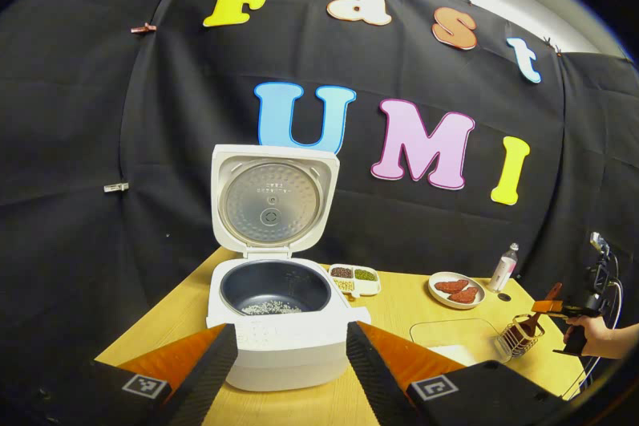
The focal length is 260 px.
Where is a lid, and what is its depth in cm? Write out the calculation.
Position in the image: (272, 190)
Edges: (211, 199), (329, 204)
Apparent span = sqrt((329 - 211)^2 + (204 - 199)^2) = 118 px
True span: about 22.9 cm
Depth = focal length * true span / apparent span = 260 * 22.9 / 118 = 50.5 cm
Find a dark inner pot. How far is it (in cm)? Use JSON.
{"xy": [272, 286], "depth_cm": 55.3}
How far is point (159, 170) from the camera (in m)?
0.862
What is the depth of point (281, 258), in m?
0.550
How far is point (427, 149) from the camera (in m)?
0.737
